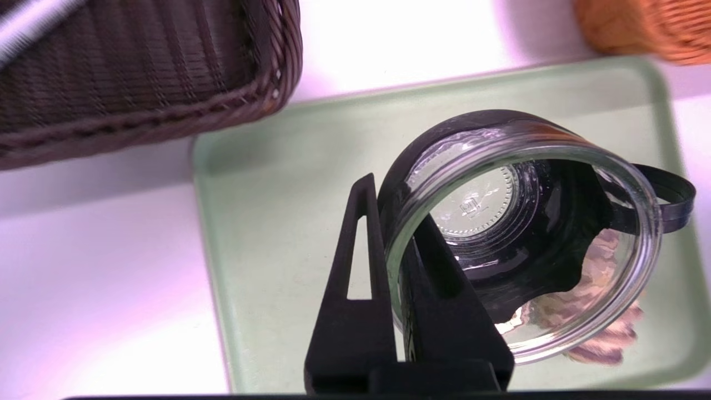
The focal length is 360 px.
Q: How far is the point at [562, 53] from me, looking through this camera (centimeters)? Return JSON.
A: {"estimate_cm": 29.6}
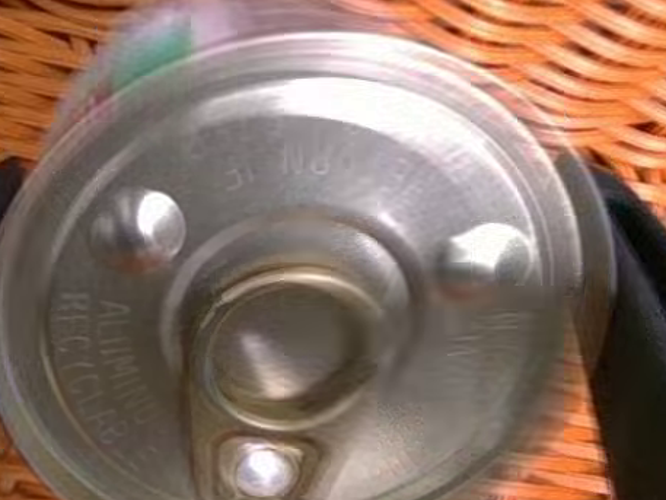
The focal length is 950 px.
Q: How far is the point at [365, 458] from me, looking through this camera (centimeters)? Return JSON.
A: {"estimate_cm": 10.8}
